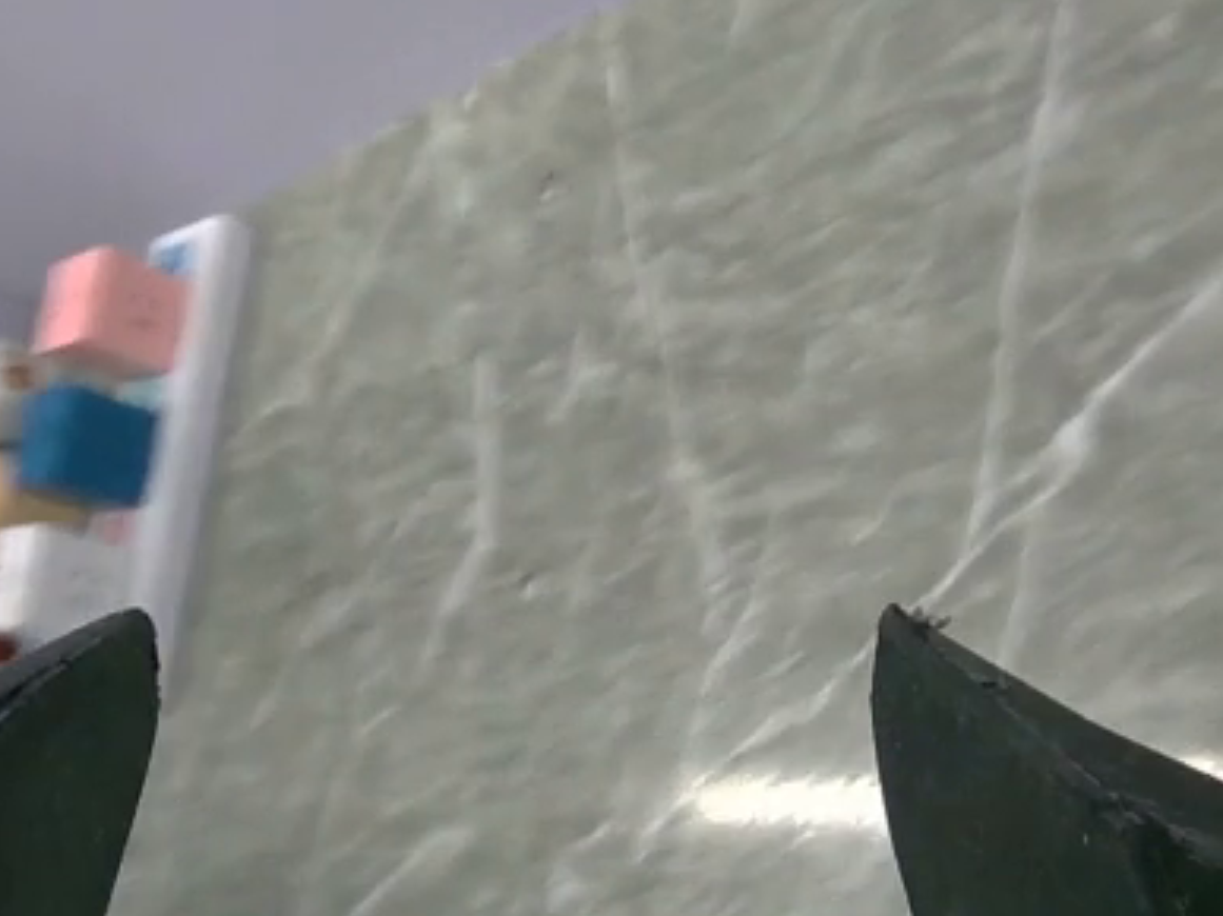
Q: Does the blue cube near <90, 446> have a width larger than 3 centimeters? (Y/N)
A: Y.
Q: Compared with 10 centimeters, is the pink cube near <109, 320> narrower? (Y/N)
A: Y.
